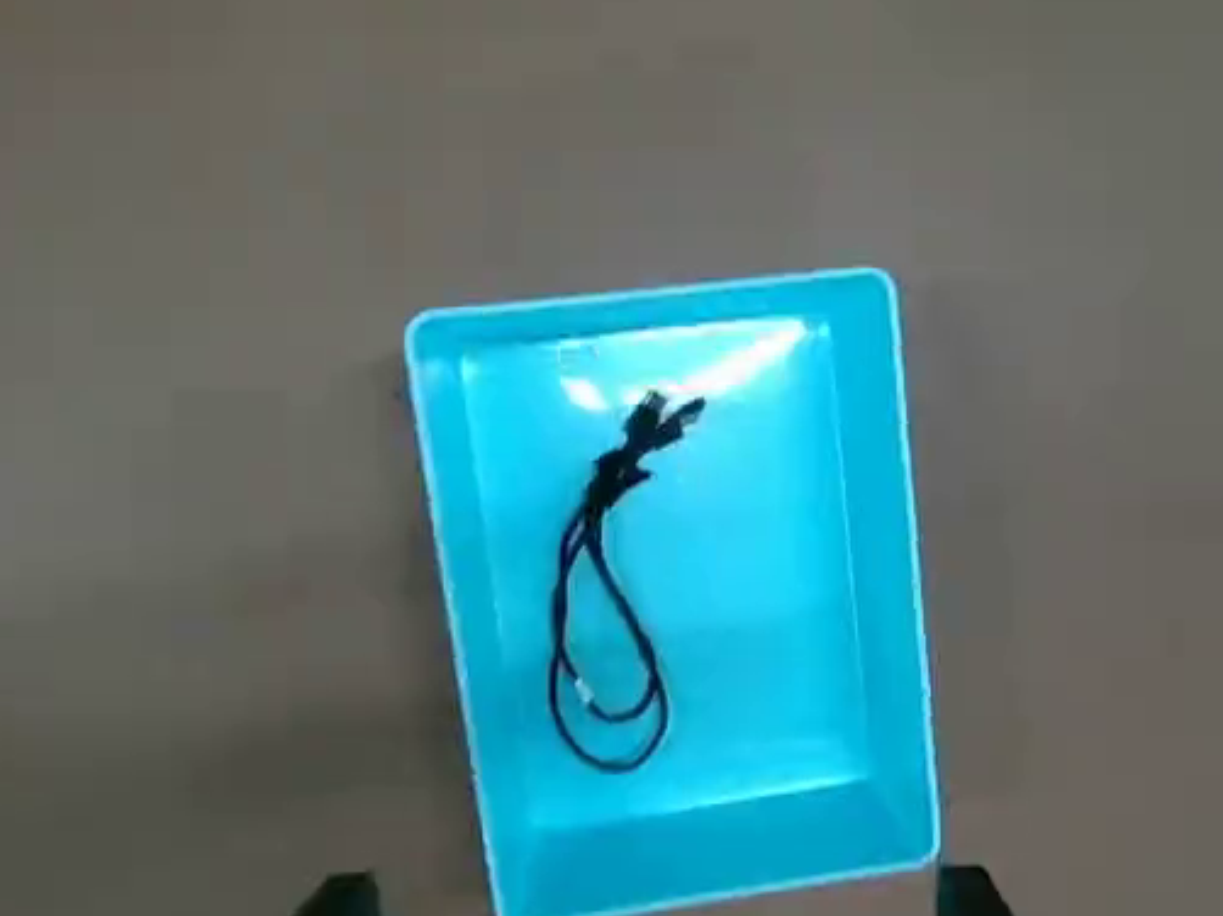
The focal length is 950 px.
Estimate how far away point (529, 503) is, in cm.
56.2
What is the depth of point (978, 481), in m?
0.594
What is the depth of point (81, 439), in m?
0.526
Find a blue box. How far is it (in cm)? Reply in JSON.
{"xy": [761, 559], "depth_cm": 58.4}
